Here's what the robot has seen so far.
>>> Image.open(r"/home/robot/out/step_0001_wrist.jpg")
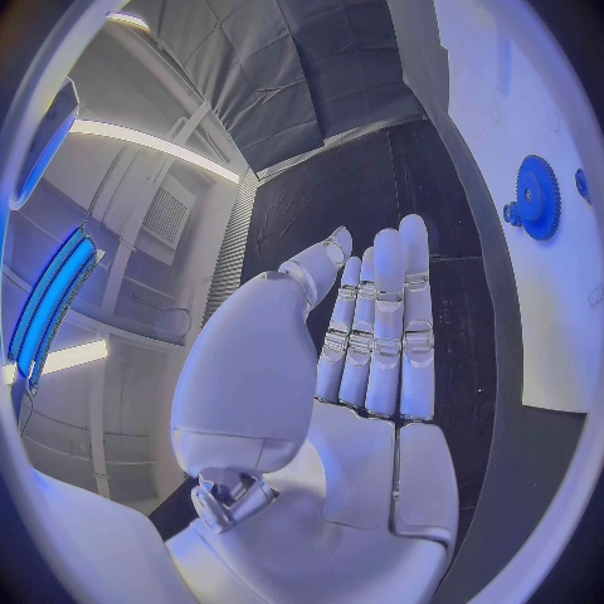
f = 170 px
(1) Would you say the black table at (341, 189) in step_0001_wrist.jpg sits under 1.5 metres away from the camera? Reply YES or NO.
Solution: YES
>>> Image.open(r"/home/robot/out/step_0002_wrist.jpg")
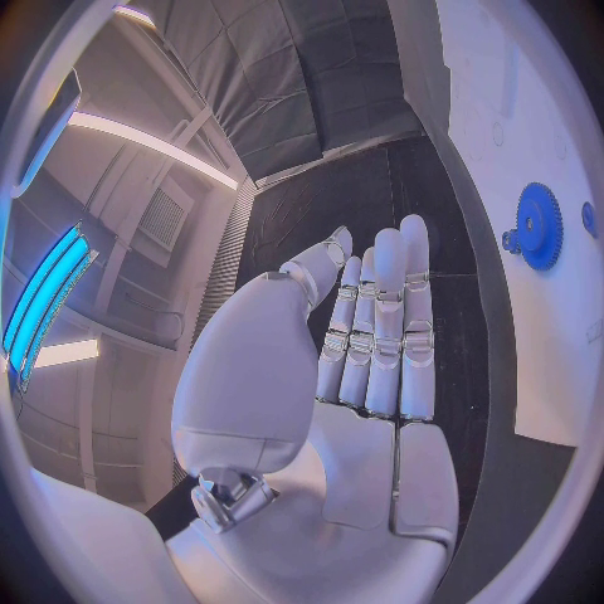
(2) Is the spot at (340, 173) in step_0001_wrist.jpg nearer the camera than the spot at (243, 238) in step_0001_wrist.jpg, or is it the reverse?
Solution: the spot at (340, 173) in step_0001_wrist.jpg
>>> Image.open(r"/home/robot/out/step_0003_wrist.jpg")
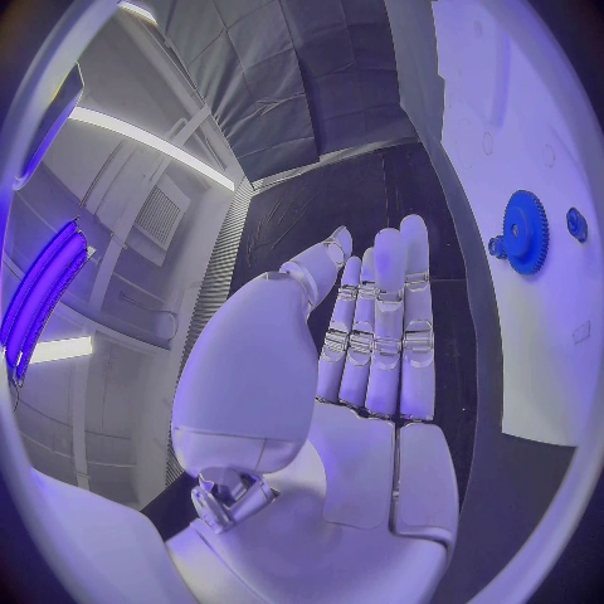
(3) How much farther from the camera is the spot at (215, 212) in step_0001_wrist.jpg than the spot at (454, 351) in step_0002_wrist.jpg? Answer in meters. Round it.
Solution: 1.3 metres
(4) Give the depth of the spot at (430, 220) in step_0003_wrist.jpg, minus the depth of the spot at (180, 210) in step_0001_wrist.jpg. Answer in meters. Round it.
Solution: -1.0 metres
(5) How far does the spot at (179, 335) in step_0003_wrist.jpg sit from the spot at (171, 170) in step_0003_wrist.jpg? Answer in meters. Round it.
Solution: about 1.7 metres
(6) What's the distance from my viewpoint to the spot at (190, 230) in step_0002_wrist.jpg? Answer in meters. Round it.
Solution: about 1.8 metres
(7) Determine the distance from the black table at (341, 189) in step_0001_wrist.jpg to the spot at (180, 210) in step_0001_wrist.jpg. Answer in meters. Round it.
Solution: about 1.9 metres
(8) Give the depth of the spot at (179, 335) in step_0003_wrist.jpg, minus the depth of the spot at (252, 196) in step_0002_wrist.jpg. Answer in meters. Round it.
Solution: -0.2 metres
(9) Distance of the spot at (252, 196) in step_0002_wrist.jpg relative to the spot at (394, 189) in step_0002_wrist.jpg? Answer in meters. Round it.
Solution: about 1.3 metres
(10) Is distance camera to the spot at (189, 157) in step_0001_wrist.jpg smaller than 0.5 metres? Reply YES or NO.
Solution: NO
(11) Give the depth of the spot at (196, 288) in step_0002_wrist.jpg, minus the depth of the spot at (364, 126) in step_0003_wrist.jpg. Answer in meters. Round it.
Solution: 0.6 metres
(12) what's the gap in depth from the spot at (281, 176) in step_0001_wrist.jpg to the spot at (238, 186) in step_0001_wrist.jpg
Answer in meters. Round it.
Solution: about 0.4 metres
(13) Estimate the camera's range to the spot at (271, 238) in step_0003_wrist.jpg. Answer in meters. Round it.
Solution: about 1.1 metres
